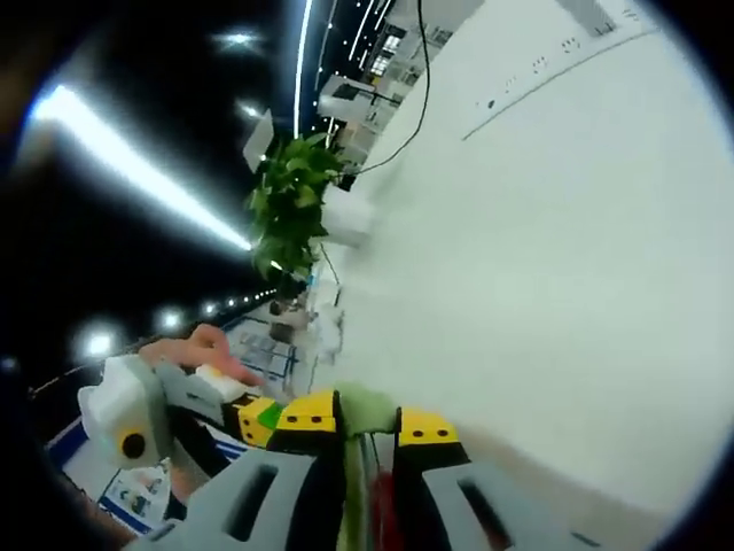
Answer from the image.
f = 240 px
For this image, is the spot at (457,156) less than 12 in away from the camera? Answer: Yep.
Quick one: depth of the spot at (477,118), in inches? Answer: About 8.0 in.
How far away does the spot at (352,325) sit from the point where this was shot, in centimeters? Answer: About 45.7 cm.
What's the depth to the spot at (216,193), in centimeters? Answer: About 299.0 cm.
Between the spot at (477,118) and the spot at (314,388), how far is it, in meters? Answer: About 0.752 m.
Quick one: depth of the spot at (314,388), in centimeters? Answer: About 67.6 cm.
